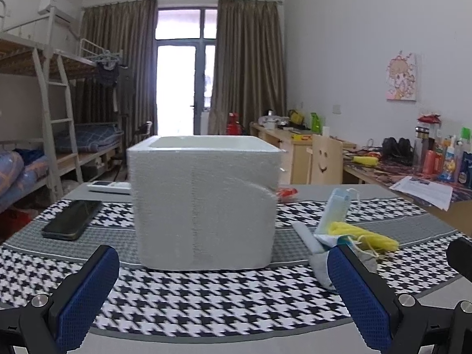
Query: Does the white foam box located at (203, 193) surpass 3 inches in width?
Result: Yes.
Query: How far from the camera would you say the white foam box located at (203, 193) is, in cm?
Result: 29.0 centimeters.
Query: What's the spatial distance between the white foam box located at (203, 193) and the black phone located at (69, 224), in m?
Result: 0.288 meters.
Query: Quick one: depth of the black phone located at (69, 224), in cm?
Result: 39.4 centimeters.
